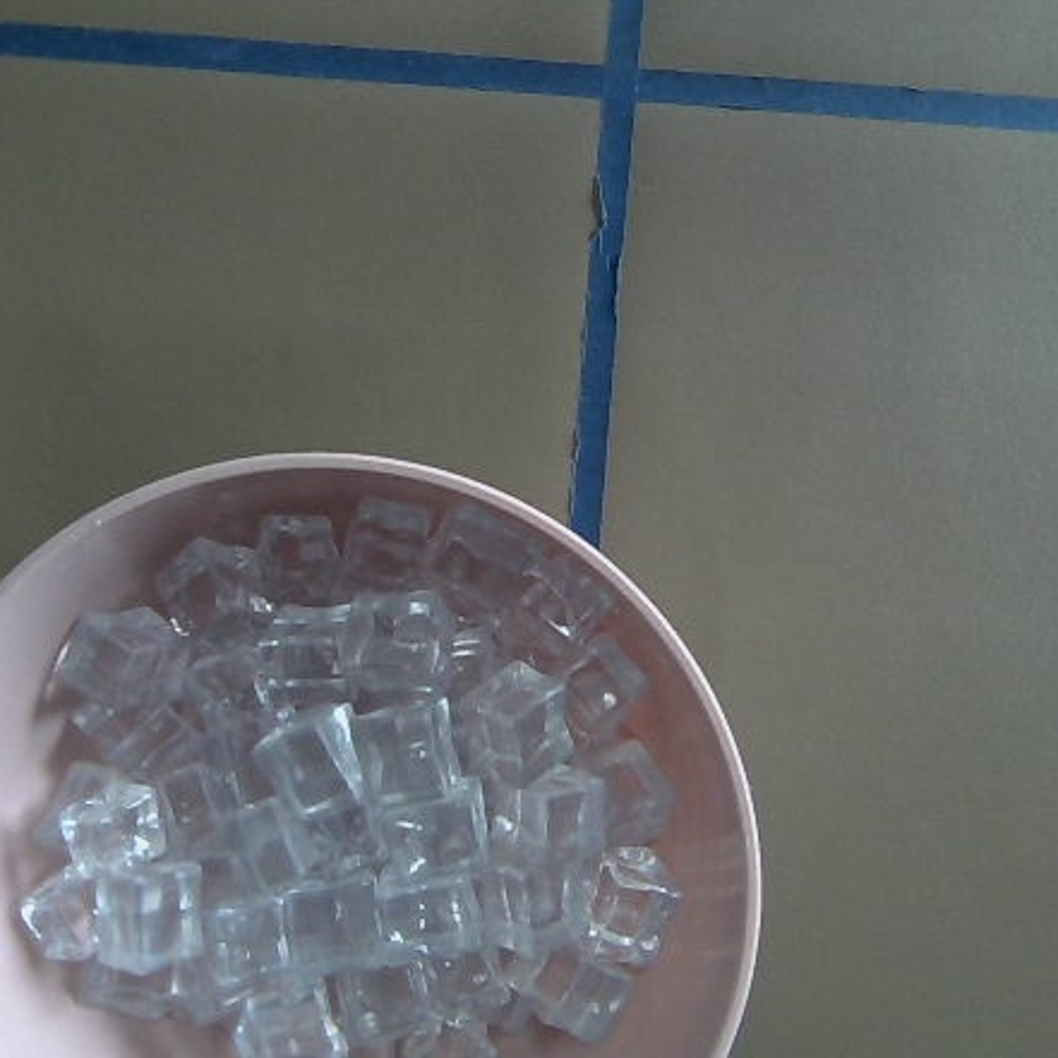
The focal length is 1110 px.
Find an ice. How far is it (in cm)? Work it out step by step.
Location: (622, 900)
Edge pixels: (596, 864), (656, 951)
Apparent size = sqrt((656 - 596)^2 + (951 - 864)^2) = 106 px
Actual size ≈ 2.9 cm
Distance = focal length * actual size / apparent size = 1110 * 2.9 / 106 = 30.4 cm
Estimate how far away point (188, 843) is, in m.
0.295
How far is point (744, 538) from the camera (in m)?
0.349
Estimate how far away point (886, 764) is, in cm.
35.2
